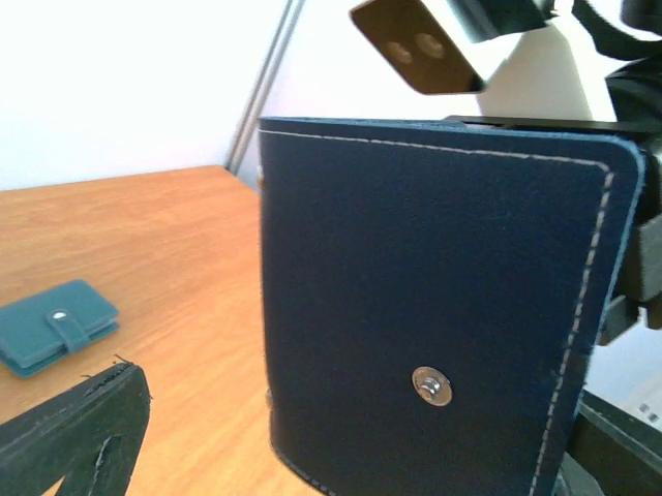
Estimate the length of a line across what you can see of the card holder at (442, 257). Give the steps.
Real size ~ 7.6 cm
Edge pixels: (264, 305), (604, 313)
Apparent size = sqrt((604 - 264)**2 + (313 - 305)**2) = 340 px
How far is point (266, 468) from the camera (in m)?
0.395
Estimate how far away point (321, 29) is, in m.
0.754
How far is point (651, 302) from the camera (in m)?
0.121
